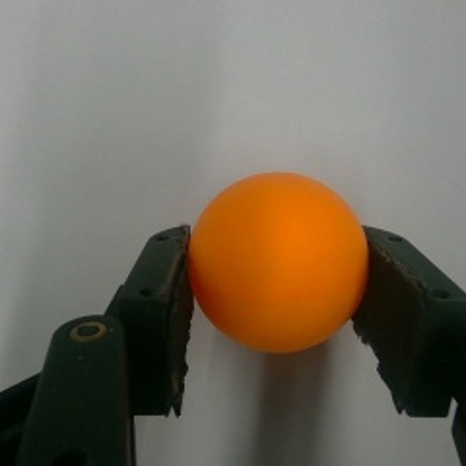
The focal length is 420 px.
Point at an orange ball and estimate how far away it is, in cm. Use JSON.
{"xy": [278, 247], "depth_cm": 7.3}
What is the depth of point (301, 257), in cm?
7.2
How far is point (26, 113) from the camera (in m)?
0.147
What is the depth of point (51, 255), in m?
0.139
